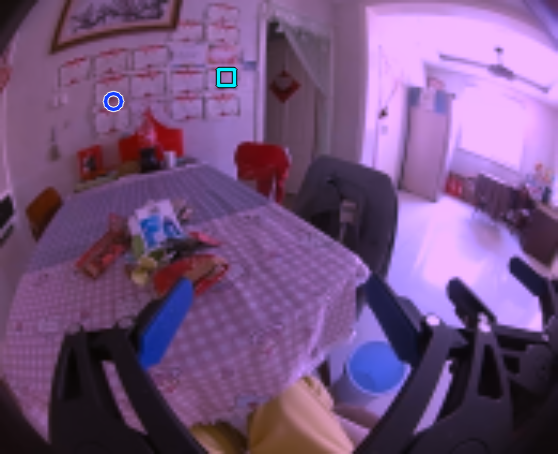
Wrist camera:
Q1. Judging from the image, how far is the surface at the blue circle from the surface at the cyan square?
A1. Around 841 mm.

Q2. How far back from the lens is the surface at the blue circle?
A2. 907 mm from the camera.

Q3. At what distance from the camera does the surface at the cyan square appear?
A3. About 1329 mm.

